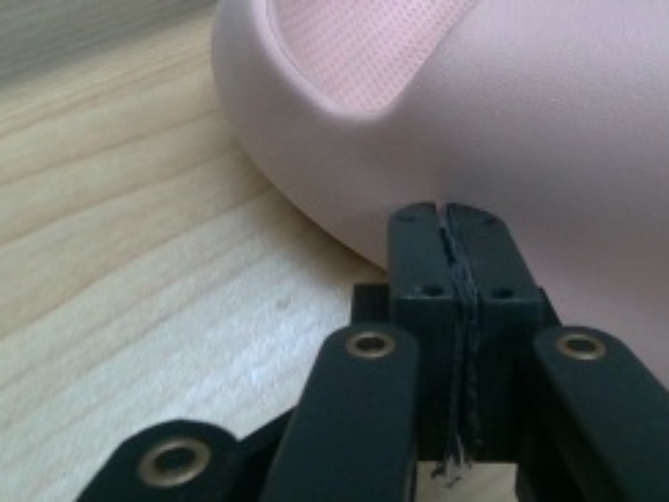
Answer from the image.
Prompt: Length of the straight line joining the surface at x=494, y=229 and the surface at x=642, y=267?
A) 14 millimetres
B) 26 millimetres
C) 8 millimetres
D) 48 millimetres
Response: B)

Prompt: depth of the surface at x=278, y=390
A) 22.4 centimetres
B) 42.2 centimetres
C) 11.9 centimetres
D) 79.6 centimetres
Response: C)

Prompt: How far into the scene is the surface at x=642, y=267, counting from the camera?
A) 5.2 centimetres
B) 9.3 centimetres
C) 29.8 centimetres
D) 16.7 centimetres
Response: B)

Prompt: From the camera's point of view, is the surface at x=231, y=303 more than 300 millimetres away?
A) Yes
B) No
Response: B)

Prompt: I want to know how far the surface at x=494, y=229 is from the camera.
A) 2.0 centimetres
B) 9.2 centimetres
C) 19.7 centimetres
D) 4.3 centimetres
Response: B)

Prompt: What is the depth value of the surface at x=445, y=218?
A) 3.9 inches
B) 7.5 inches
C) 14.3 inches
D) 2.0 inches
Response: A)

